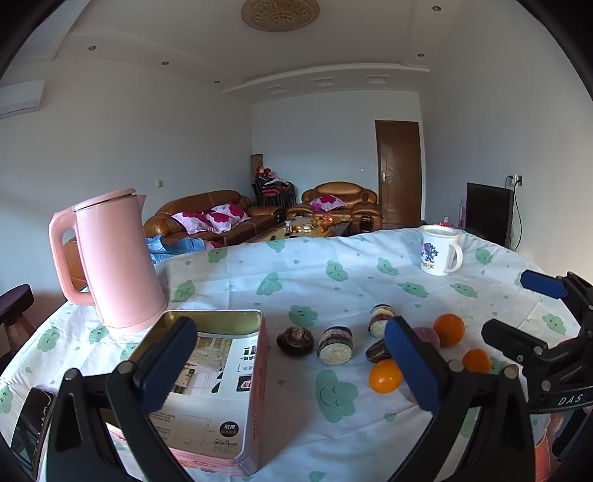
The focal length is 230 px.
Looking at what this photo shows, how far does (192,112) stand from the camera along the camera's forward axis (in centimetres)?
279.9

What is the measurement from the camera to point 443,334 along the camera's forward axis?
0.751 feet

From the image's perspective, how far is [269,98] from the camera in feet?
13.02

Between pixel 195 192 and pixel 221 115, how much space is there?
162.8 centimetres

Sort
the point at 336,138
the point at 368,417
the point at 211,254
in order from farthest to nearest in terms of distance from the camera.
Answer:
the point at 336,138 > the point at 211,254 > the point at 368,417

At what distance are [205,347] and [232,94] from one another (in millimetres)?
4639

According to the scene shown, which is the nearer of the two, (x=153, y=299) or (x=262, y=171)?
(x=153, y=299)

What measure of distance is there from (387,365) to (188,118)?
12.240ft

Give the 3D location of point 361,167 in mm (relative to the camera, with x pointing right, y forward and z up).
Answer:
(1370, 4004, 1664)

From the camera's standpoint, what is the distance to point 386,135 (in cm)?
365.4

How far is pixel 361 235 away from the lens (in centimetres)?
54.7

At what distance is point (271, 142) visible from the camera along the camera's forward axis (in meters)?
4.38

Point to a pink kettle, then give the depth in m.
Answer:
[111, 259], 0.267 m

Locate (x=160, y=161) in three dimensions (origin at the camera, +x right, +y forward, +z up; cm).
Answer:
(-170.4, 244.7, 120.5)

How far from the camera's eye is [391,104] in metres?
3.38

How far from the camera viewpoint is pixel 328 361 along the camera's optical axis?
238 millimetres

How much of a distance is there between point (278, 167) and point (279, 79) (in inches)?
73.57

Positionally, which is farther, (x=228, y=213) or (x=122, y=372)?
(x=228, y=213)

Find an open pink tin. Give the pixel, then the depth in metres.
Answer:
(226, 370), 0.237 metres
